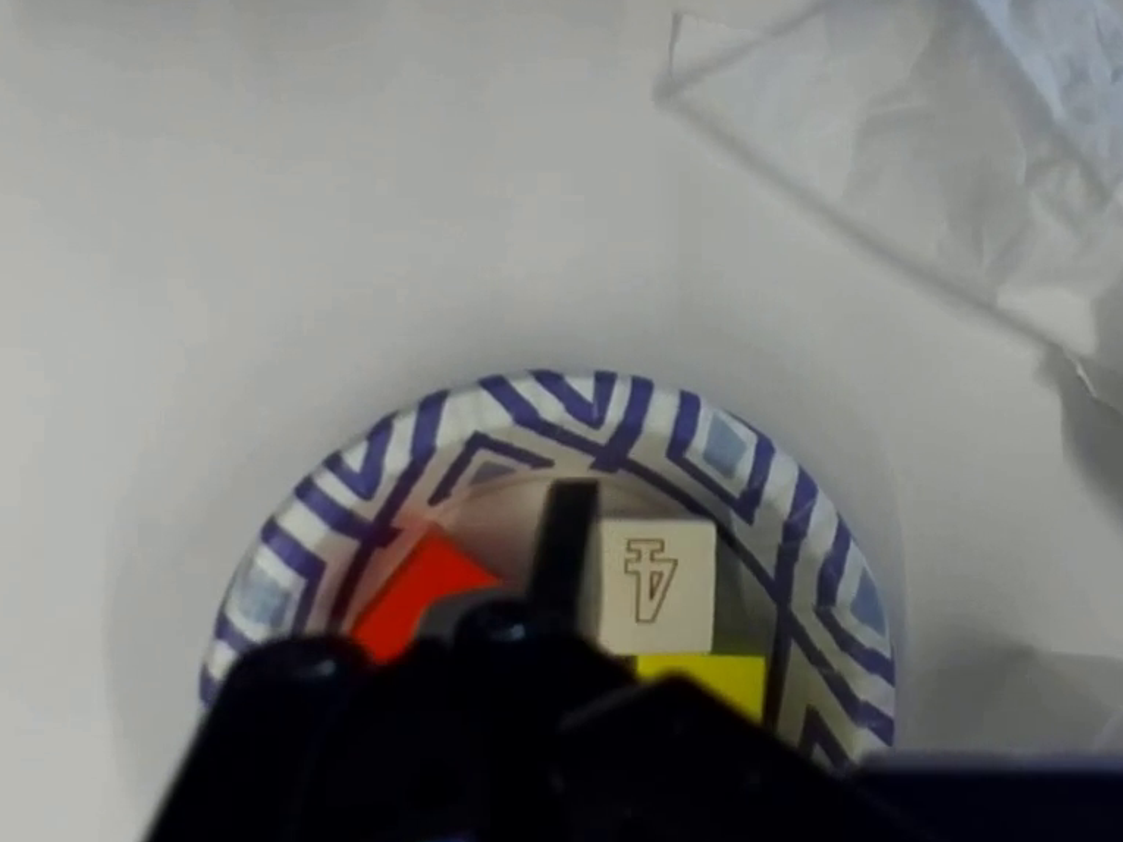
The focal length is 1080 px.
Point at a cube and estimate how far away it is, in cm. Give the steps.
Pixel: (649, 583)
Endpoints: (648, 520), (648, 653)
Apparent span = 653 - 520 = 133 px
Actual span ≈ 3.4 cm
Depth = focal length · actual span / apparent span = 1080 · 3.4 / 133 = 27.6 cm
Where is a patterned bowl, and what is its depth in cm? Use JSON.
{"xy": [551, 426], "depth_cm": 25.1}
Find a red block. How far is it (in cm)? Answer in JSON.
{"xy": [439, 572], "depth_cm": 26.0}
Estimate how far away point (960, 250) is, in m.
0.288
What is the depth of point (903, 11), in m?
0.289
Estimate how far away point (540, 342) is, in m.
0.283
